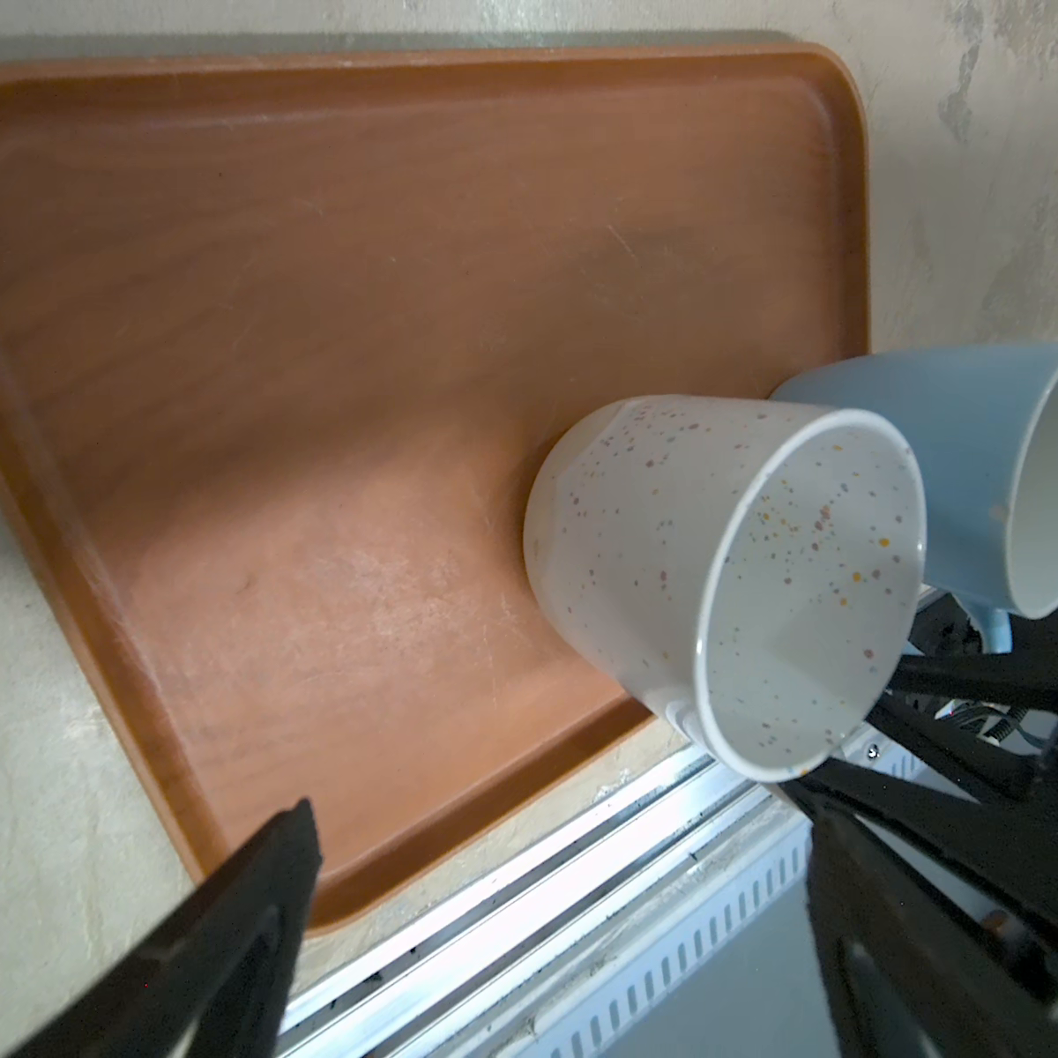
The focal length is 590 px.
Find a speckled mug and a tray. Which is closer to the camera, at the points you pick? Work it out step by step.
Speckled mug: at (725, 531), depth ~ 13.0 cm
Tray: at (278, 292), depth ~ 15.6 cm
Depths: 13.0 < 15.6
Answer: speckled mug
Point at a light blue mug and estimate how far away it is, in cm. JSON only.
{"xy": [1007, 416], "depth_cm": 17.3}
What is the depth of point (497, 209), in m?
0.18
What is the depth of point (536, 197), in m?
0.19
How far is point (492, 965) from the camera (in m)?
0.24
